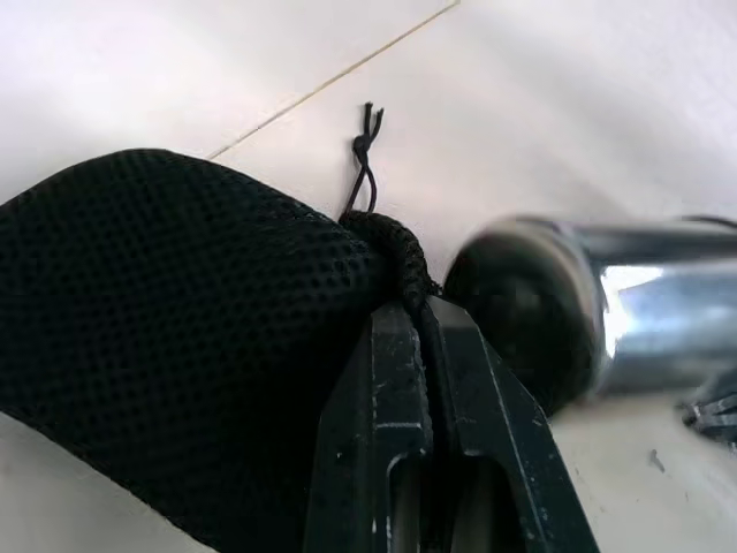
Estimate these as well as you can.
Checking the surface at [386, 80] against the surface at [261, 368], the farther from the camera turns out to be the surface at [386, 80].
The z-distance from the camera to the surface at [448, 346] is 7 cm.
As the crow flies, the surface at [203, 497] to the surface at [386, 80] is 20 cm.
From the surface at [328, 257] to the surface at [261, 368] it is 3 cm.
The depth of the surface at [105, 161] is 12 cm.
